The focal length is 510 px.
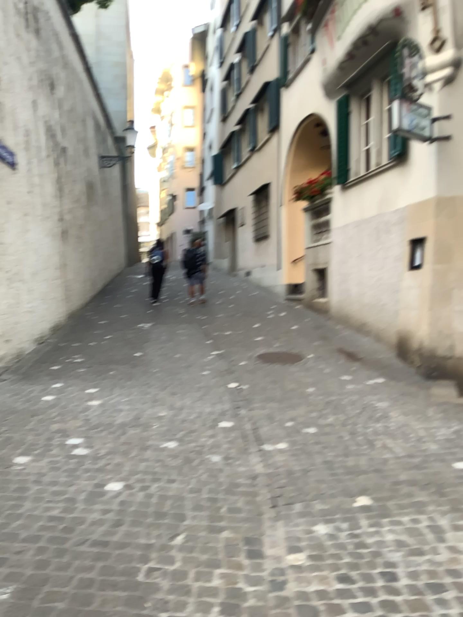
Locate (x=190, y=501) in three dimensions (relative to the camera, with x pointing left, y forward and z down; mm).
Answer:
(237, 3025, 1184)

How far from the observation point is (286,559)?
2.44m

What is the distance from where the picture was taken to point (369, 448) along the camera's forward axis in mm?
3990

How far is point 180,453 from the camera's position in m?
3.85

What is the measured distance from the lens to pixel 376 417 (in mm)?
4855

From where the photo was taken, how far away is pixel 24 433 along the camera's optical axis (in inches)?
158

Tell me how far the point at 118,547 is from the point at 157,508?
441 mm

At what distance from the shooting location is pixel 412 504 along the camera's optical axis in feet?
9.92

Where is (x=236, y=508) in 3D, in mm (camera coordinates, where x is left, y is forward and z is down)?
(-34, 2961, 1201)

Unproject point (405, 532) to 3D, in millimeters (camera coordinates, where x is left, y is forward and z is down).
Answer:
(-918, 2684, 1215)

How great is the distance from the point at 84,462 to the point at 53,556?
117 centimetres

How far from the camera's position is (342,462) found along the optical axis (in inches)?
146

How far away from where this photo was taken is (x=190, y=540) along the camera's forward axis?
2.59 meters

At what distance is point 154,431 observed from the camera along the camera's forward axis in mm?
4320
